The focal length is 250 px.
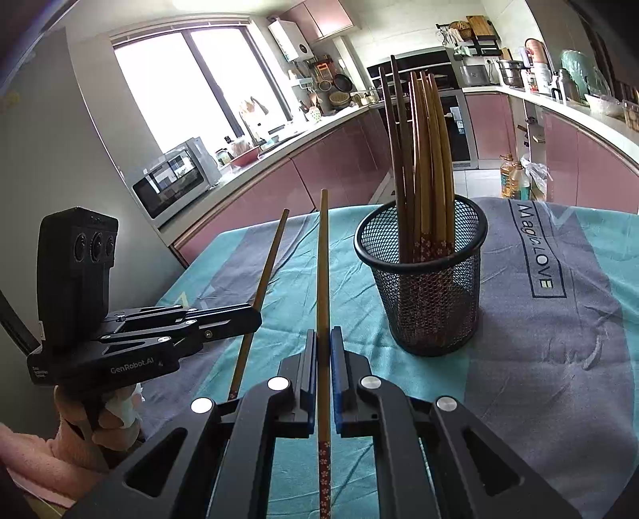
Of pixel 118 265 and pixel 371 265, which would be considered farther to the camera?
pixel 118 265

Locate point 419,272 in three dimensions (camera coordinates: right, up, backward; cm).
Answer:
(4.8, 0.2, -11.5)

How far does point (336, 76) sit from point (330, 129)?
4.527 ft

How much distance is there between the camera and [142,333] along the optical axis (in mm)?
109

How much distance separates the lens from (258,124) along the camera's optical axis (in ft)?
4.858

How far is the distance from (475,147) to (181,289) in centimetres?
232.3

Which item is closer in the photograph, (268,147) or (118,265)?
(118,265)

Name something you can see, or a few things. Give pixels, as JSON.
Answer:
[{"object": "mesh holder", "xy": [431, 304]}]

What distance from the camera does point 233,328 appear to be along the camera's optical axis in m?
0.143

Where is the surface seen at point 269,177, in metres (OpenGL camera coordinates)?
(-0.219, 0.422, -0.973)

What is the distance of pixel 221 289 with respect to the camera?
1.218ft

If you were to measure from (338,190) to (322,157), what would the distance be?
0.239 m

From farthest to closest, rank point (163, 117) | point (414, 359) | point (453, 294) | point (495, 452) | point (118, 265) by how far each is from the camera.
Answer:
point (163, 117), point (118, 265), point (414, 359), point (453, 294), point (495, 452)

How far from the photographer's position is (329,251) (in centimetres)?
32.3

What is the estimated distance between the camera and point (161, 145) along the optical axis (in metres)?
1.072

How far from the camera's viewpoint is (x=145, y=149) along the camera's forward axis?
913mm

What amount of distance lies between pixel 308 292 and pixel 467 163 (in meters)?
2.258

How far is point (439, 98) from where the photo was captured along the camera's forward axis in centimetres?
13.5
